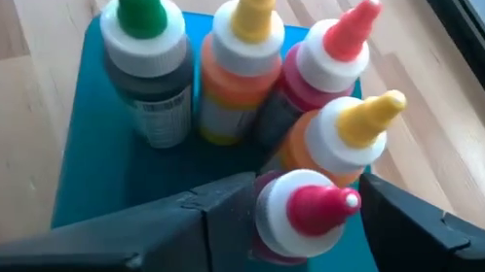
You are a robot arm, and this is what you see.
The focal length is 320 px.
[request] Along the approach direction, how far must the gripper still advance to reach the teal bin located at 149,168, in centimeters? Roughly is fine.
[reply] Close to 7 centimeters.
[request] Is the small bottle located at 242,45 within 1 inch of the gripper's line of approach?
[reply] no
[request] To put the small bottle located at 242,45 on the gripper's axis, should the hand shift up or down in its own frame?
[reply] You'd move up.
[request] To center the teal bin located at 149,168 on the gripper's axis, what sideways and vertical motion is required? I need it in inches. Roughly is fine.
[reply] It's 3 inches to the left and 1 inch down in the gripper's frame.
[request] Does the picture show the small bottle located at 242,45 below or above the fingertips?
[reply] The small bottle located at 242,45 appears above the fingertips in the picture.
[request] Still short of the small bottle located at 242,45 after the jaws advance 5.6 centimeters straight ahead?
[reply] no
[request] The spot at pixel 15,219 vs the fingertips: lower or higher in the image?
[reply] In the image, the spot at pixel 15,219 appears lower than the fingertips.
